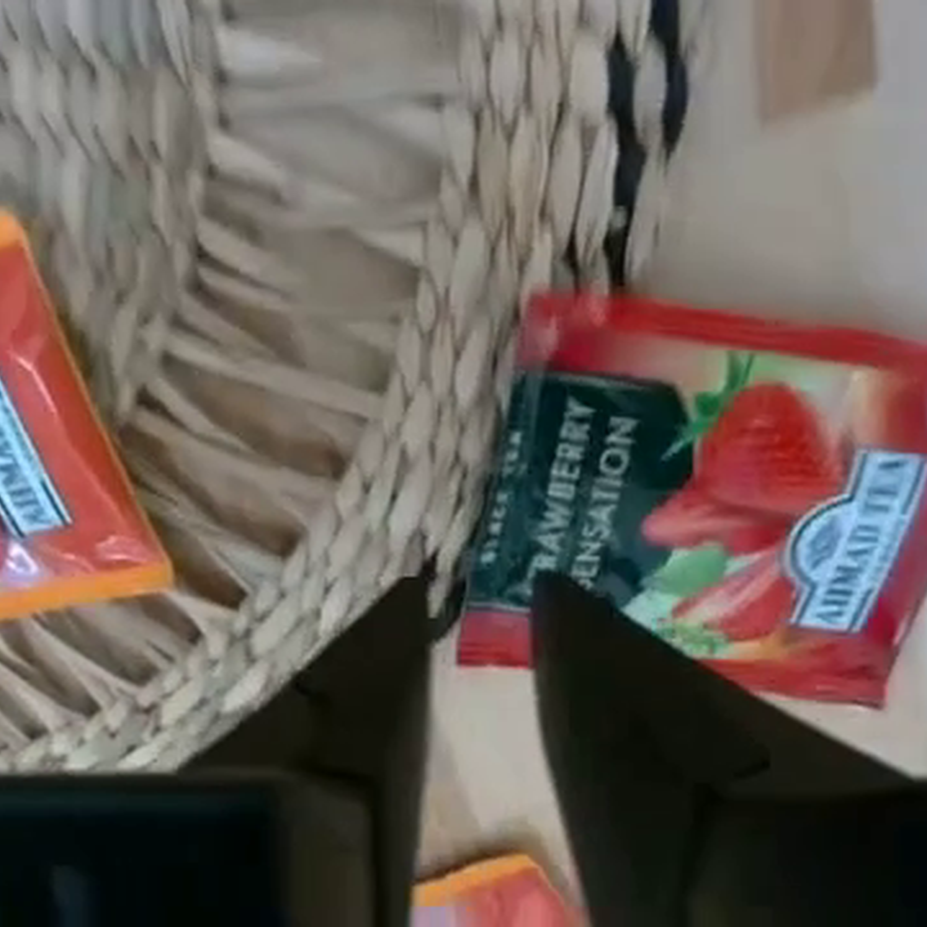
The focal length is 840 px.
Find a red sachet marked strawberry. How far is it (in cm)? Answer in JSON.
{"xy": [688, 524], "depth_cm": 13.2}
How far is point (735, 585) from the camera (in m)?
0.137
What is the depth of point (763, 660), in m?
0.144
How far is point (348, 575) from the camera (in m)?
0.143
